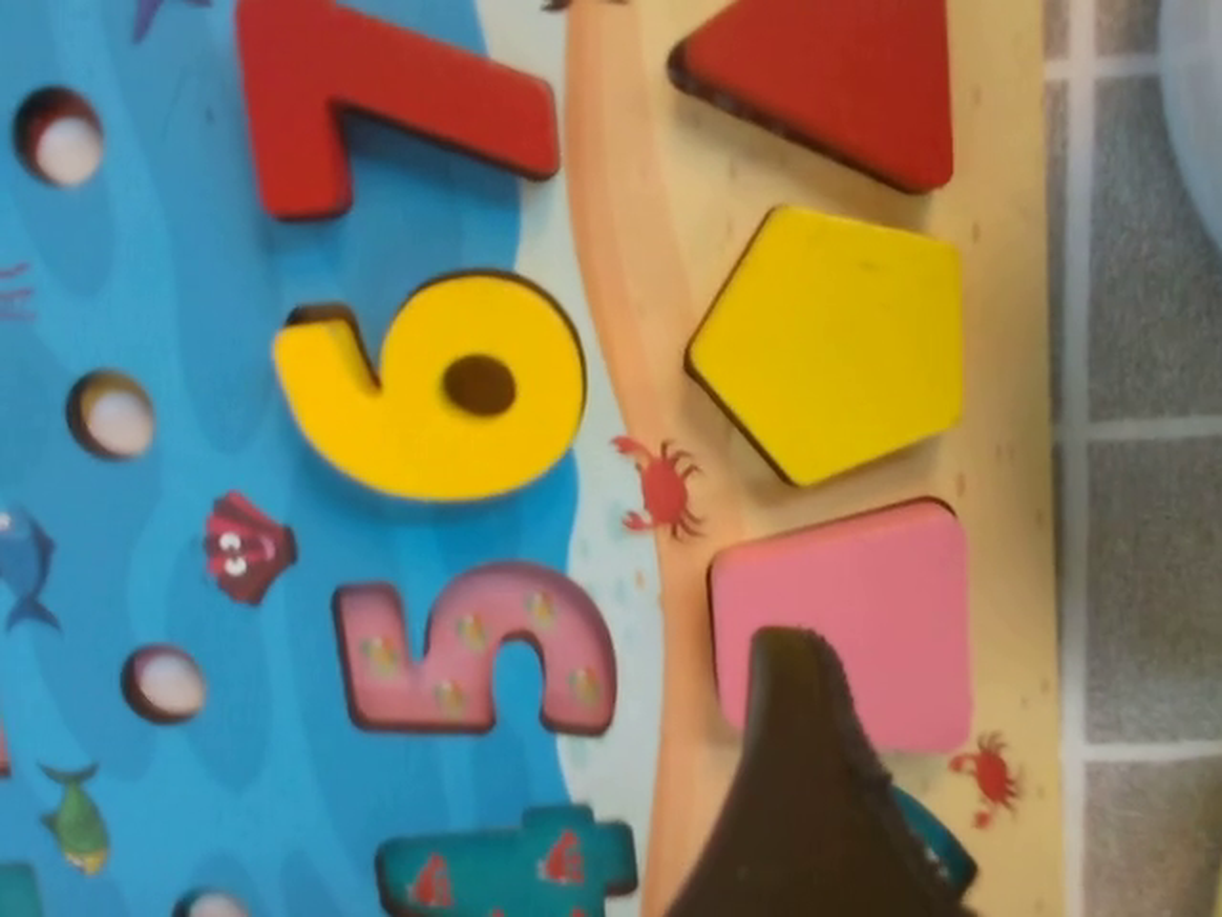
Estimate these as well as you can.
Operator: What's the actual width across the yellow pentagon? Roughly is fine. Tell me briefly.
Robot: Probably around 3 cm.
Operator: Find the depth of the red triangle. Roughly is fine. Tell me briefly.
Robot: Looks like 14 cm.
